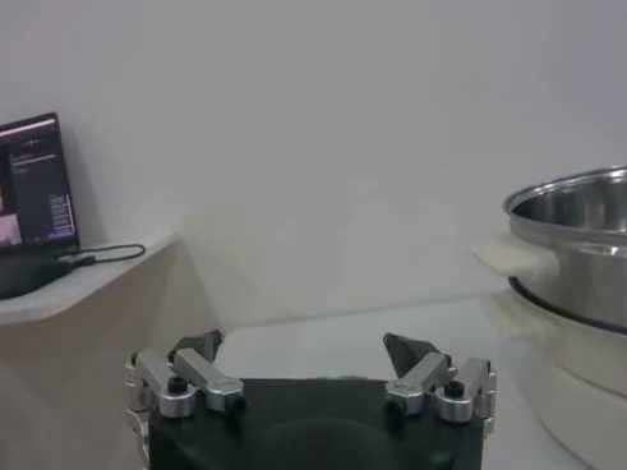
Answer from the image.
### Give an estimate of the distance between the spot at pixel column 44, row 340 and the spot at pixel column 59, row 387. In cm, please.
roughly 11.3 cm

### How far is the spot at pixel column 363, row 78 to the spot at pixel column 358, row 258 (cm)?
I get 29.9 cm.

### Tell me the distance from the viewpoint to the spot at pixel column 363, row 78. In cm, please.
About 68.2 cm from the camera.

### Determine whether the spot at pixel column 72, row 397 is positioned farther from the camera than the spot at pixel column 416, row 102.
yes

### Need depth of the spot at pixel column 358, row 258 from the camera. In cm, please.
Around 74.2 cm.

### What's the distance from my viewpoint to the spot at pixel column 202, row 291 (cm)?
Depth: 78.7 cm.

